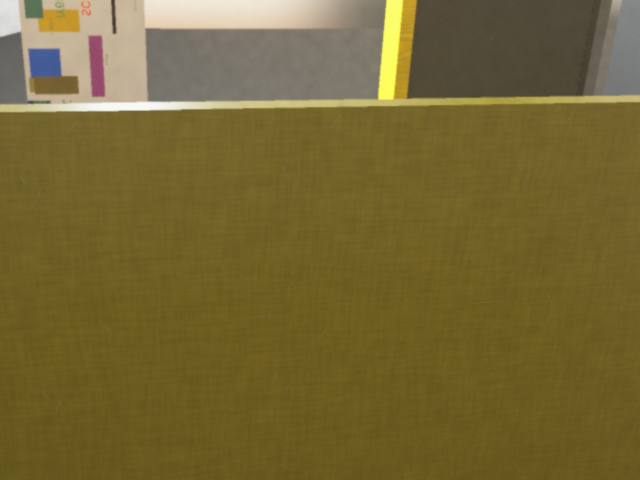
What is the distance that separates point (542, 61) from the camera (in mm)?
1299

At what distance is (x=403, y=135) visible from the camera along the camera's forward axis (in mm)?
916

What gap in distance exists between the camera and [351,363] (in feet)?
3.390

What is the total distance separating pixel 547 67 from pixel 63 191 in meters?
0.734

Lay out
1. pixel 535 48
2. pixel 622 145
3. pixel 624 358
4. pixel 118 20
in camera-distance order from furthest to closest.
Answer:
pixel 118 20, pixel 535 48, pixel 624 358, pixel 622 145

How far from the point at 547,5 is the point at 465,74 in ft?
0.502

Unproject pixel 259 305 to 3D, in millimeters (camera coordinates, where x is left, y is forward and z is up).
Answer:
(64, 973, -69)

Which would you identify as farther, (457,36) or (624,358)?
(457,36)

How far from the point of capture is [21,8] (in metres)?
2.627

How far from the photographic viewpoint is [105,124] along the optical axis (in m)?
0.849

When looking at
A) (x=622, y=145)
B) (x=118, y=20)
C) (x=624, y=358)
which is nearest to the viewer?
(x=622, y=145)

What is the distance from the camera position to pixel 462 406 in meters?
1.096

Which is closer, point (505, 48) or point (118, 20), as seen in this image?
point (505, 48)

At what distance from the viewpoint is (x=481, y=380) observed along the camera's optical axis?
108.3cm

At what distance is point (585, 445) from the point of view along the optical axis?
1.168m

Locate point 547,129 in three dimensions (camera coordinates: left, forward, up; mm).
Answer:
(-233, 945, 113)

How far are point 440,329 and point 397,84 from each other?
2044mm

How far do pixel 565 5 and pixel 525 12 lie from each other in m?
0.055

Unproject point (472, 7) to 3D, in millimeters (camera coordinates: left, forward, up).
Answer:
(-216, 1308, 329)

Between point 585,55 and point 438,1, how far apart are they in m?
0.221

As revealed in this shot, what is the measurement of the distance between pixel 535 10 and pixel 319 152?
528 millimetres

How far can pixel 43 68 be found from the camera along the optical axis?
106.98 inches
